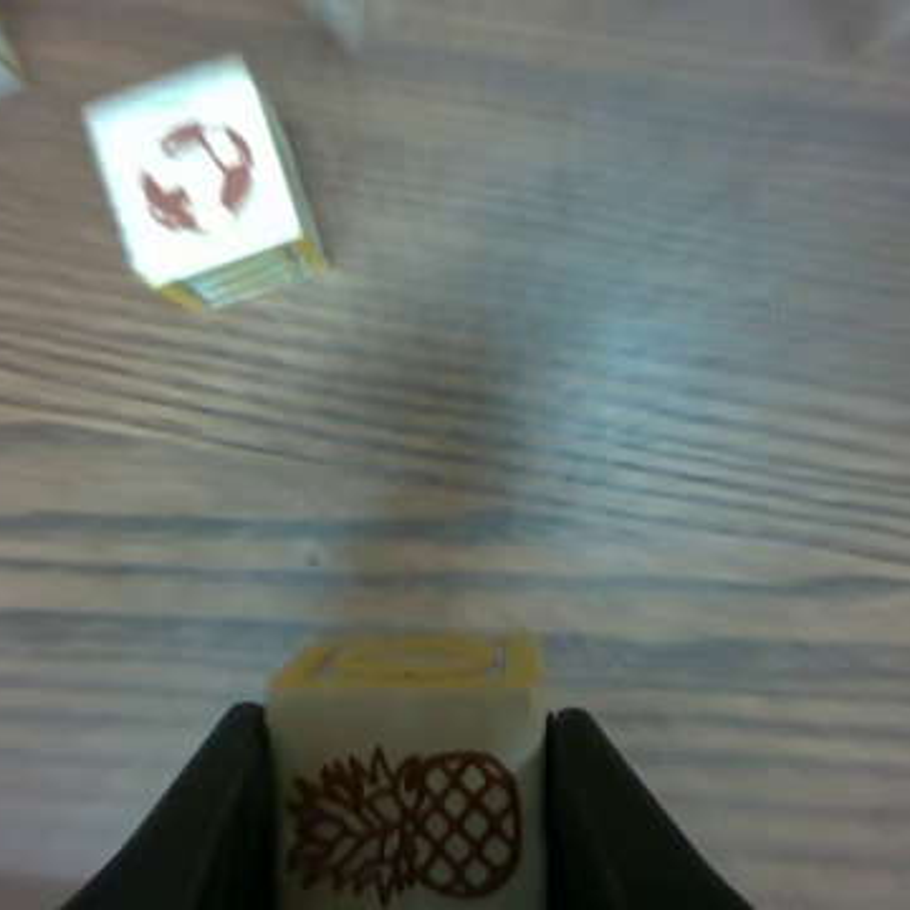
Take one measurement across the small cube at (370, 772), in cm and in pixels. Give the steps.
Physical span ≈ 2.7 cm
Opposite edges: (276, 772), (542, 772)
Span in the image = 542 - 276 = 266 px
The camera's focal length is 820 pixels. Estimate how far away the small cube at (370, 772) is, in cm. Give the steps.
Depth = focal length * physical span / span in the image = 820 * 2.7 / 266 = 8.3 cm
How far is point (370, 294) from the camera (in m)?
0.171
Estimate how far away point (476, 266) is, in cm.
17.0
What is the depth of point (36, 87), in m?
0.173
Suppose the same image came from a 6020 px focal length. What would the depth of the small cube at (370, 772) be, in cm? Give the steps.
Depth = focal length * physical span / span in the image = 6020 * 2.7 / 266 = 61.1 cm
